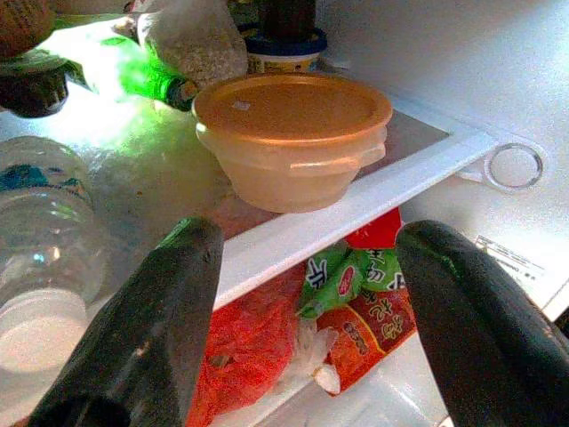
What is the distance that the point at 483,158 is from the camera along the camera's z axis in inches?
14.38

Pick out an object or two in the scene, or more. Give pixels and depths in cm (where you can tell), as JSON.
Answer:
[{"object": "clear water bottle", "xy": [44, 258]}, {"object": "orange lidded tub", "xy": [293, 133], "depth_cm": 20.7}]

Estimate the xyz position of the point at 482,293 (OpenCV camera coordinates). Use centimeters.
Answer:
(3.6, 1.5, 6.6)

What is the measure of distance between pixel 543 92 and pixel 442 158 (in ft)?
0.337

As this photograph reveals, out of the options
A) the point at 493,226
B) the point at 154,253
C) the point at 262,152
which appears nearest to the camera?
the point at 154,253

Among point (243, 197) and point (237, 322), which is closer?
point (243, 197)

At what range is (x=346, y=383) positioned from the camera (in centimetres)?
39.9

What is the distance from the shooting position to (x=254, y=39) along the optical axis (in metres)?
0.401

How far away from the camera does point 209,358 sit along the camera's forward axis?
33.5 centimetres

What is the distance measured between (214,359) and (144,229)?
163 mm

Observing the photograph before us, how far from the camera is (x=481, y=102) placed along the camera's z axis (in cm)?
34.8

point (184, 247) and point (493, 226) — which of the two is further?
point (493, 226)

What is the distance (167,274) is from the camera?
0.230 feet

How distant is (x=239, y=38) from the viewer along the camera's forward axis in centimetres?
36.2

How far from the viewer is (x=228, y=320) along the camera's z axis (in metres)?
0.336

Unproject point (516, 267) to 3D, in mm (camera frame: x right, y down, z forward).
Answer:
(243, 58, 384)

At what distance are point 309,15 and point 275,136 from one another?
0.890ft

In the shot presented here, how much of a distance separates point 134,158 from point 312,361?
10.47 inches
